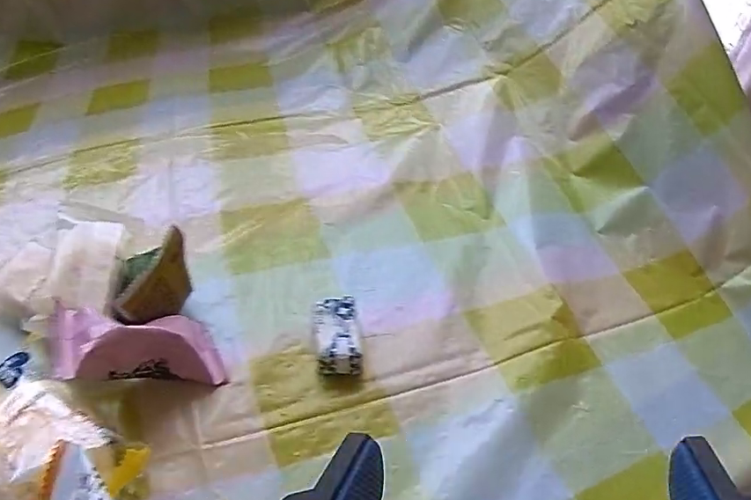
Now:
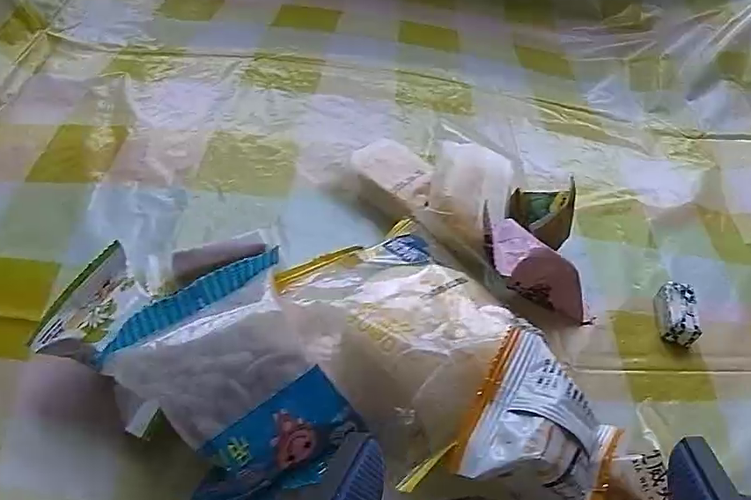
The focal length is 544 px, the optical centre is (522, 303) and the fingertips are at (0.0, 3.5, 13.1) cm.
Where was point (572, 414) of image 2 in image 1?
out of view
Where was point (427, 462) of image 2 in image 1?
out of view
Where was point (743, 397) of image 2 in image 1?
[444, 416]
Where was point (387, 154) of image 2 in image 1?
[25, 262]
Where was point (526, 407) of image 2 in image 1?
out of view
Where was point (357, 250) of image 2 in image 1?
out of view
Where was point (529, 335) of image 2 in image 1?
[73, 450]
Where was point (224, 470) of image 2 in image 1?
out of view
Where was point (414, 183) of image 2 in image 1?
[44, 285]
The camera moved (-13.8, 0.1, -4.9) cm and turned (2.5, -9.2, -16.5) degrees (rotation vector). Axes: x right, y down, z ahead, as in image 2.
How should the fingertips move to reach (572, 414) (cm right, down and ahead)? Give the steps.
Match in image 1: out of view, so can't triangulate
Depth by eye ~ 18.1 cm
Right of the camera = (x - centre x) * depth / focal length = (572 - 522) * 18.1 / 544 = 1.7 cm
Down from the camera = (y - centre y) * depth / focal length = (414 - 303) * 18.1 / 544 = 3.7 cm
Offset = (right, down, depth) - fingertips = (1.7, 3.7, 18.1) - (0.0, 3.5, 13.1) = (1.7, 0.2, 5.0) cm
Between the fingers? no
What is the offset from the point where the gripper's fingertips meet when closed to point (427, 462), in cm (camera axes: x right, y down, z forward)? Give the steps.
Match in image 1: out of view, so can't triangulate
Depth by eye ~ 17.6 cm
Right of the camera ~ -3.2 cm
Down from the camera ~ 5.4 cm
Offset = (right, down, depth) - fingertips = (-3.2, 5.4, 17.6) - (0.0, 3.5, 13.1) = (-3.2, 1.9, 4.5) cm
Between the fingers? no
